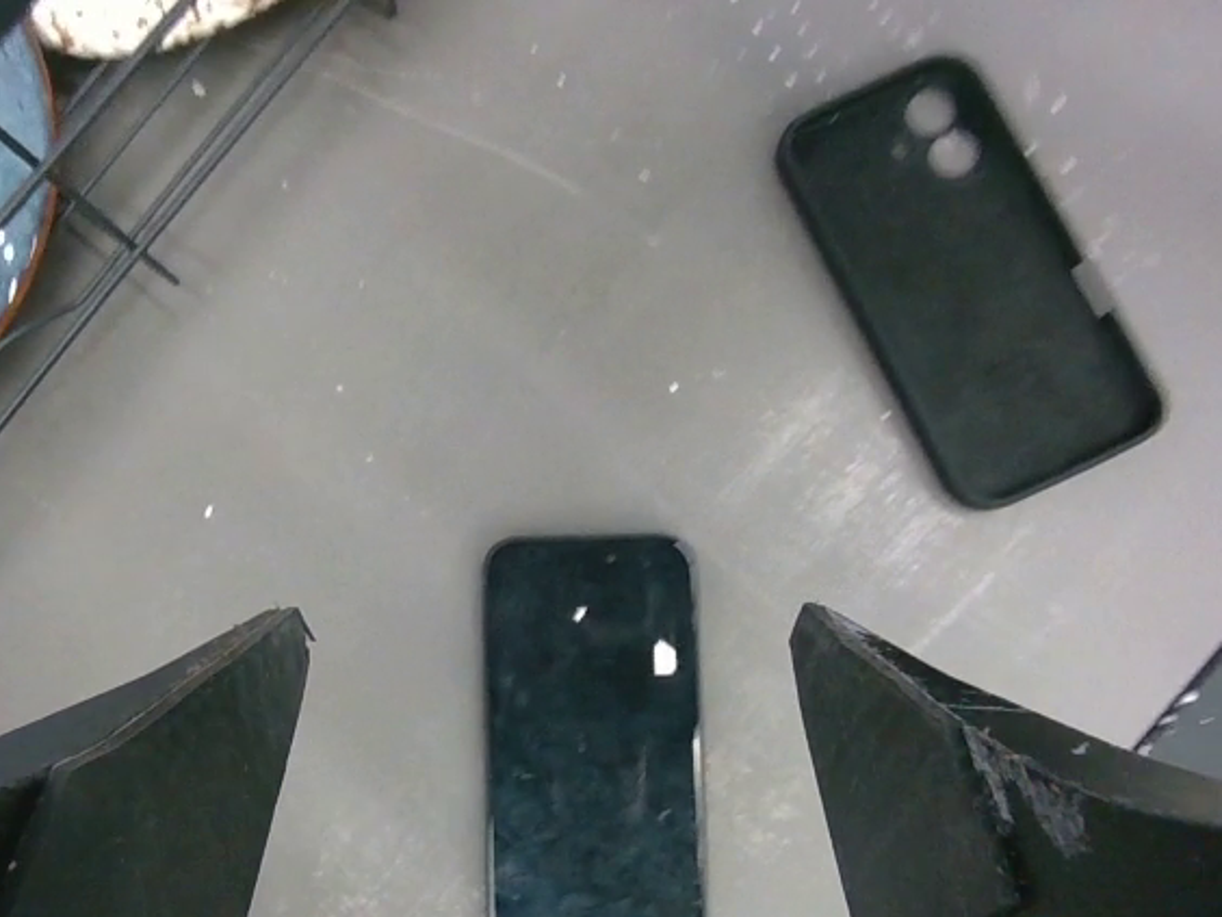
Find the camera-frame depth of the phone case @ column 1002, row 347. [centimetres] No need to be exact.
29 cm, roughly.
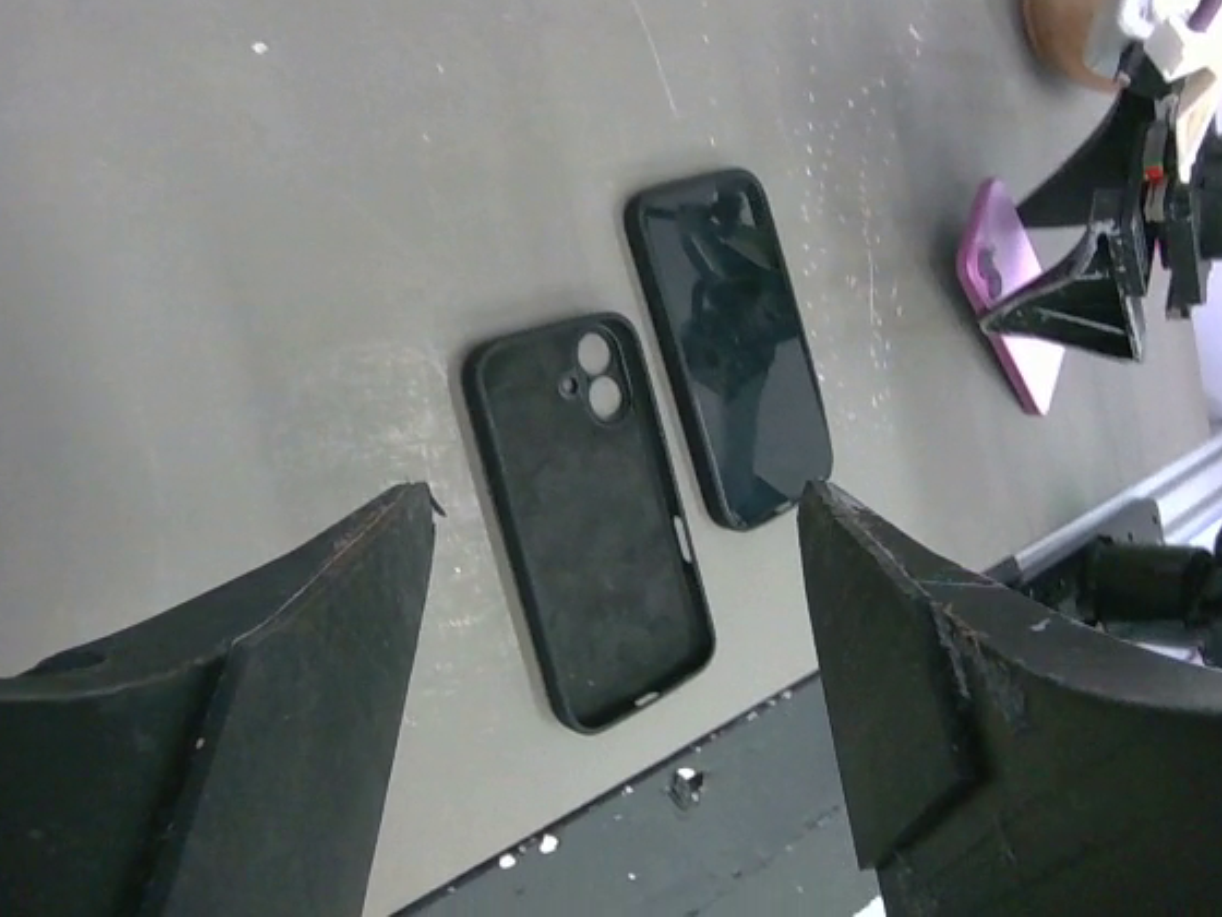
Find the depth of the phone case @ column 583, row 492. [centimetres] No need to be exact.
33 cm, roughly.
